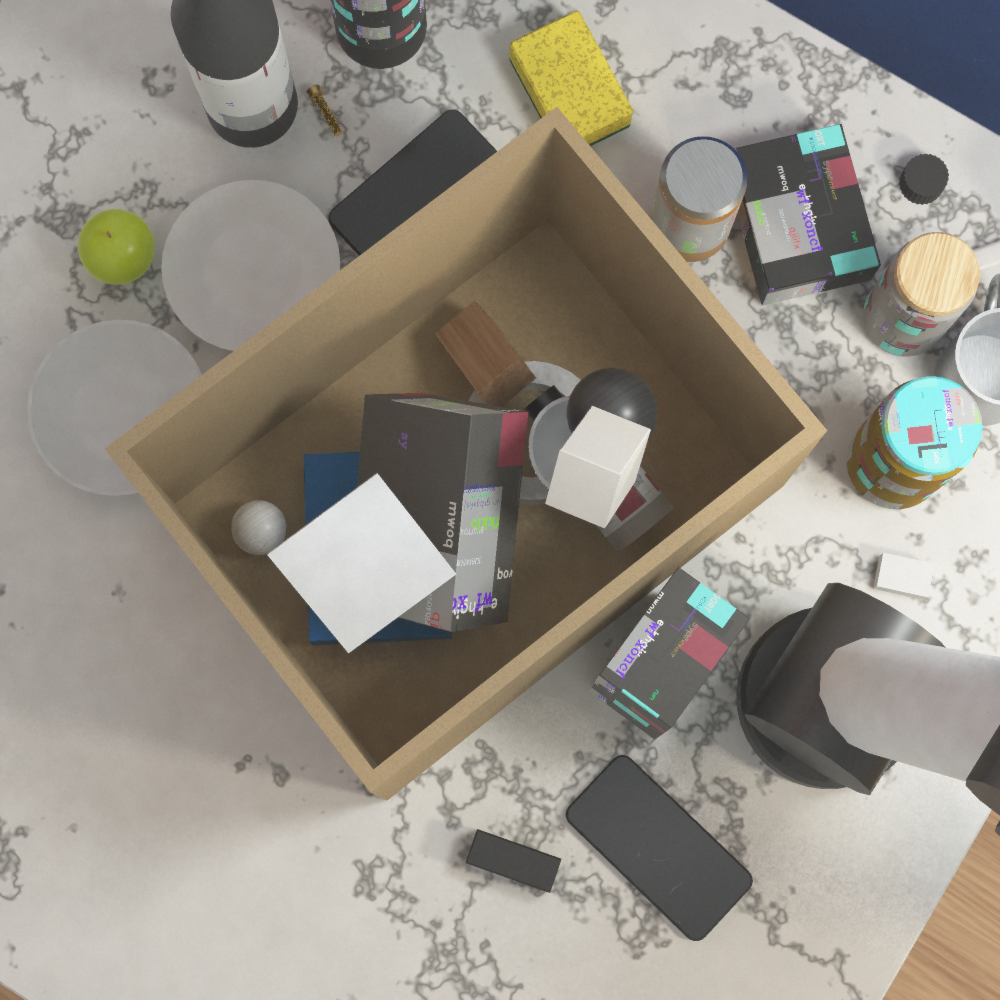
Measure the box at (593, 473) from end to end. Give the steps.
True size ~ 7.9 cm
Edges: (577, 516), (617, 416)
Size in pixels = sqrt((617 - 577)**2 + (516 - 416)**2) = 108 px
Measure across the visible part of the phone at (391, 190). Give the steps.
True size ~ 14.2 cm
Edges: (337, 232), (475, 128)
Size in pixels = sqrt((475 - 337)**2 + (232 - 128)**2) = 173 px
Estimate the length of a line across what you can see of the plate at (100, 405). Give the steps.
True size ~ 13.9 cm
Edges: (62, 477), (145, 323)
Size in pixels = sqrt((145 - 62)**2 + (477 - 323)**2) = 175 px
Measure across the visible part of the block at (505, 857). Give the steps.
True size ~ 6.8 cm
Edges: (471, 845), (555, 875)
Size in pixels = sqrt((555 - 471)**2 + (875 - 845)**2) = 89 px
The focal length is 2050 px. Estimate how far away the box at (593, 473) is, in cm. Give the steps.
Depth = focal length * true size / size in pixels = 2050 * 7.9 / 108 = 150.0 cm
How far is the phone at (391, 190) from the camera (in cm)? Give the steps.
Depth = focal length * true size / size in pixels = 2050 * 14.2 / 173 = 168.3 cm
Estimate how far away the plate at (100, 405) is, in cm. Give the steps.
Depth = focal length * true size / size in pixels = 2050 * 13.9 / 175 = 162.8 cm
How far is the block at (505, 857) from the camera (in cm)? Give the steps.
Depth = focal length * true size / size in pixels = 2050 * 6.8 / 89 = 156.6 cm
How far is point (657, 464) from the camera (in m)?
1.635
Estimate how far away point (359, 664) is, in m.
1.608
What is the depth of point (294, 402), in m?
1.615
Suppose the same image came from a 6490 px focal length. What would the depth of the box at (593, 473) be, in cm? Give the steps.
Depth = focal length * true size / size in pixels = 6490 * 7.9 / 108 = 474.7 cm
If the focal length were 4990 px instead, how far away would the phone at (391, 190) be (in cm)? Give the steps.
Depth = focal length * true size / size in pixels = 4990 * 14.2 / 173 = 409.6 cm
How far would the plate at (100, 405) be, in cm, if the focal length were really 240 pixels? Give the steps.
Depth = focal length * true size / size in pixels = 240 * 13.9 / 175 = 19.1 cm
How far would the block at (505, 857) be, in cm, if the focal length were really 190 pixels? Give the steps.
Depth = focal length * true size / size in pixels = 190 * 6.8 / 89 = 14.5 cm
